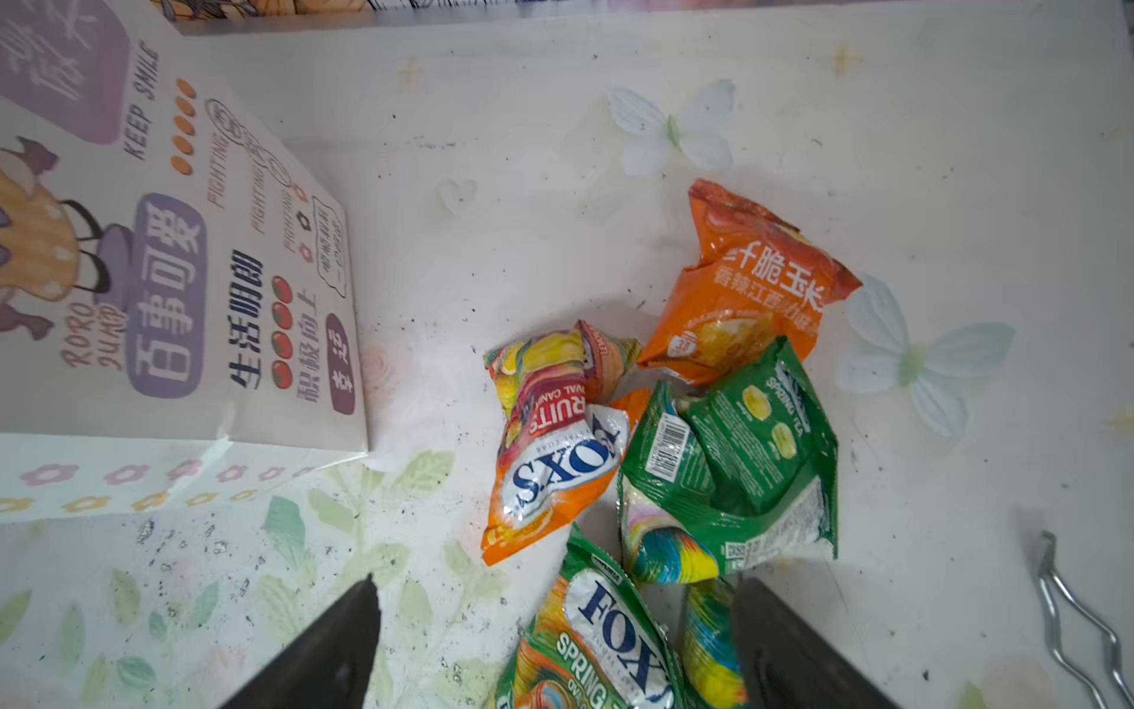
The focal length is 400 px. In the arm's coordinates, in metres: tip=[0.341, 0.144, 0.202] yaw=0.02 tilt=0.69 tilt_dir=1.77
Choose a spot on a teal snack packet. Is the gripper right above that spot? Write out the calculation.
Teal snack packet: at (726, 481)
Going straight down, the gripper lands at: (591, 510)
Offset right in the picture ≈ 0.080 m
Offset up in the picture ≈ 0.020 m
Picture right, in the arm's axes = (cos(yaw), sin(yaw)) = (cos(0.02), sin(0.02)) = (1.000, 0.020)
Picture up, in the arm's axes = (-sin(yaw), cos(yaw)) = (-0.020, 1.000)
Move = offset right × picture right + offset up × picture up = 0.080 × (1.000, 0.020) + 0.020 × (-0.020, 1.000) = (0.080, 0.022) m
Goal = tip + move = (0.341, 0.144) + (0.080, 0.022) = (0.421, 0.166) m
Distance to move = √(0.080² + 0.022²) = 0.083 m
Lined up (within 0.02 m)? 0.083 ≥ 0.02, so no
